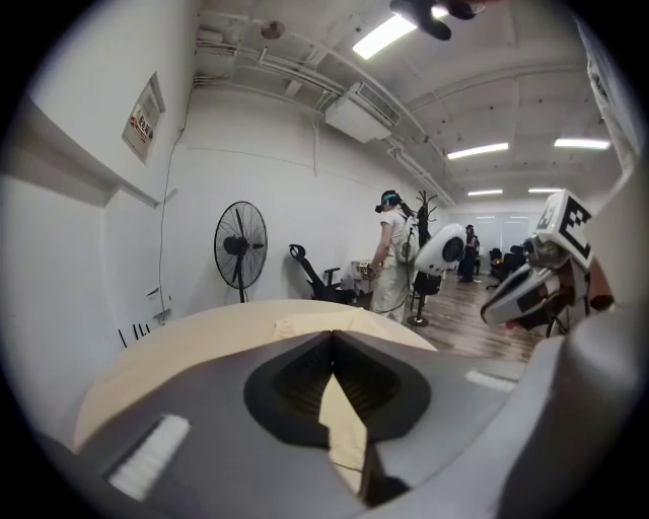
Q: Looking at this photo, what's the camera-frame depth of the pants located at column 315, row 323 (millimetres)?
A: 551 mm or so.
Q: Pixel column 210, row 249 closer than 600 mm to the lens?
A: no
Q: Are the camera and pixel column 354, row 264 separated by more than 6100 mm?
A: no
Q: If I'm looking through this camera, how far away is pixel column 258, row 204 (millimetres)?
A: 1614 mm from the camera.
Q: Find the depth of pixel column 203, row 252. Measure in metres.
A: The depth is 1.303 m.
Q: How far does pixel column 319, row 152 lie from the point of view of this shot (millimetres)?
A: The depth is 2025 mm.
